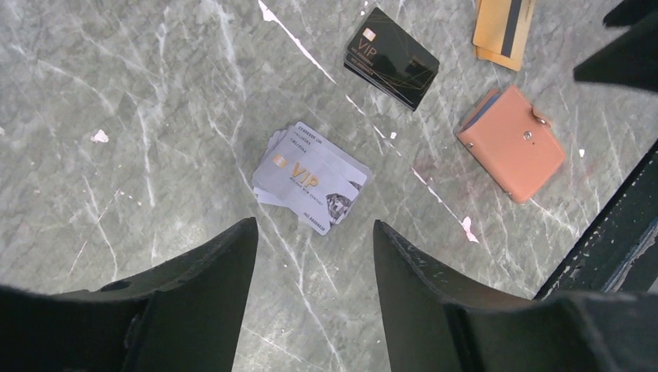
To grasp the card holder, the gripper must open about eleven centimetres.
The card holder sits thirty-five centimetres from the camera.
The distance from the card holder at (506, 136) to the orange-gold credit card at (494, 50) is nine centimetres.
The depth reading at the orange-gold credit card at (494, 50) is thirty-five centimetres.
